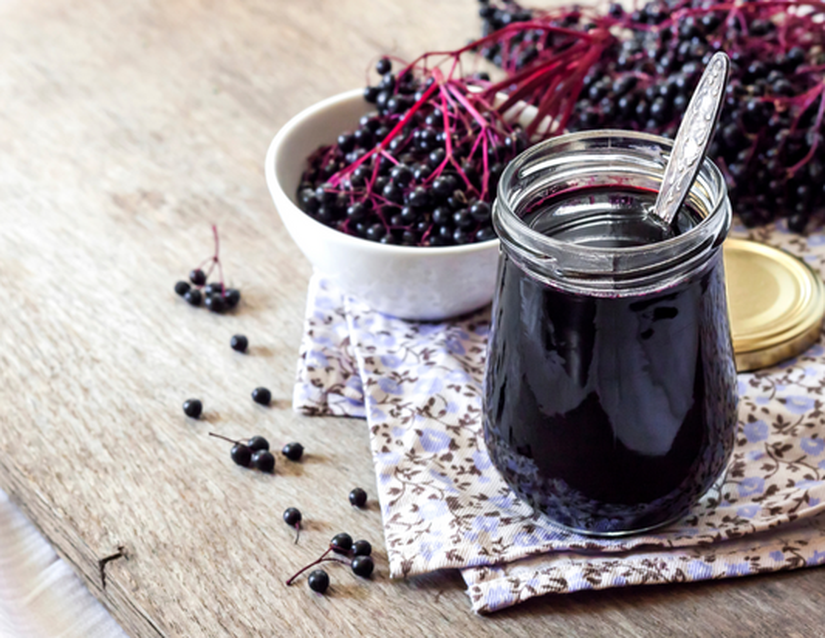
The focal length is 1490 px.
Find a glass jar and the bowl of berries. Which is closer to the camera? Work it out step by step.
Glass jar: pixel (609, 335), depth ≈ 42.1 cm
Bowl of berries: pixel (398, 188), depth ≈ 53.6 cm
Compare the depths: 42.1 < 53.6
Answer: glass jar
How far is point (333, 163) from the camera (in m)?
0.569
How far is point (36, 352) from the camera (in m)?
0.563
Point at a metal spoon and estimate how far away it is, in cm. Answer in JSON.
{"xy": [692, 138], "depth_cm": 42.2}
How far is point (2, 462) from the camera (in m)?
0.520
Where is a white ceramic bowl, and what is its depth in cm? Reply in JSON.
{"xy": [361, 257], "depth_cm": 53.2}
